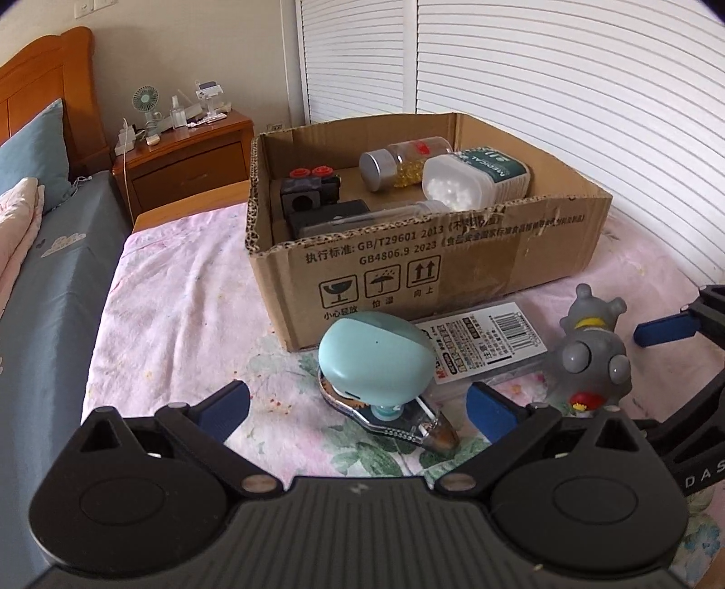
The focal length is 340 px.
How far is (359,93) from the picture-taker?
934mm

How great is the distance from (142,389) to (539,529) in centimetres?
22.6

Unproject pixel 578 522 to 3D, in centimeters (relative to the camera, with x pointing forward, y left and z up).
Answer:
(4.1, -3.9, -3.9)

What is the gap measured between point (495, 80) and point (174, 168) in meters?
0.92

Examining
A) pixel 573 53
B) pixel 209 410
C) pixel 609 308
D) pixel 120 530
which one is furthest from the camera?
pixel 573 53

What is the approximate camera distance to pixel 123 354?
0.679ft

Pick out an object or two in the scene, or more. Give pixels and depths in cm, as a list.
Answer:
- dog (589, 358): 15.0 cm
- wooden nightstand (190, 159): 89.0 cm

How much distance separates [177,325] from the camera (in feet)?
0.74

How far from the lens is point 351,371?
158mm

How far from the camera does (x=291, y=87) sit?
1.25 m

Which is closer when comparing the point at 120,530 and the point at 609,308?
the point at 120,530

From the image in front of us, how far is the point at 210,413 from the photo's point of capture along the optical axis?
0.337ft

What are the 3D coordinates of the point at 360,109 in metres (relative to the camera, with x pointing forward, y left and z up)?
(0.982, -0.002, 0.638)

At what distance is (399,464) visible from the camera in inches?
6.01

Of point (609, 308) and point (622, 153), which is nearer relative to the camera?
point (609, 308)

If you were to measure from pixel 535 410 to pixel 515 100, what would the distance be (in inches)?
24.37

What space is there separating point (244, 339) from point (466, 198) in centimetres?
19.8

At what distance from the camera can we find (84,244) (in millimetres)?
521
